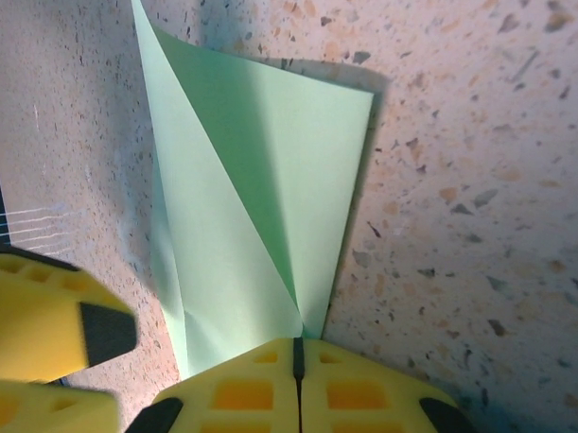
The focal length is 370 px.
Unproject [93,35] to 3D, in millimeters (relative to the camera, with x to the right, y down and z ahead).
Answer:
(-89, -82, 169)

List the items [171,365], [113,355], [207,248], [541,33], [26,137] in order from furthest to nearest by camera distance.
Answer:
[26,137]
[171,365]
[113,355]
[207,248]
[541,33]

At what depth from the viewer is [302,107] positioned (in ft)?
0.26

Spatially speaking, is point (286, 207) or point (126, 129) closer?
point (286, 207)

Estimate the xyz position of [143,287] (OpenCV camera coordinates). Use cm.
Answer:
(-7.0, 3.4, 17.8)

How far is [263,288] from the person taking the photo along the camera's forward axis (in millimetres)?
101

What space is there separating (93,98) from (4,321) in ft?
0.36

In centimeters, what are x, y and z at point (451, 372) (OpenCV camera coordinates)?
(3.0, 2.8, 6.6)

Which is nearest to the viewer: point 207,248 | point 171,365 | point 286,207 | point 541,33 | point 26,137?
point 541,33

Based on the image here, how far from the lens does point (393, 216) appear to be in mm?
70

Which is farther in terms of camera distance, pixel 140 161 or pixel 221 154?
pixel 140 161

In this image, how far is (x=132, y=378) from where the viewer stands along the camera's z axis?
0.22 m

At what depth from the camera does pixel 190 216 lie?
0.12 metres

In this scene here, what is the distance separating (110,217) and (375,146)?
170 millimetres

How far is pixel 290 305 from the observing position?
0.310 feet

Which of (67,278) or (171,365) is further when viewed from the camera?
(171,365)

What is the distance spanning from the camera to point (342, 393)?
0.07 metres

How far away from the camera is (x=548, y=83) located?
49 millimetres

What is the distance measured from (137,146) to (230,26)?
0.08 meters

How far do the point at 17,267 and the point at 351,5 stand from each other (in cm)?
14.6

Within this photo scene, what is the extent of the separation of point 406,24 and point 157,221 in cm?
12.0

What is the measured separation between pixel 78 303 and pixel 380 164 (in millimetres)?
121

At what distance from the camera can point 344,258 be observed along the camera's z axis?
0.08 m
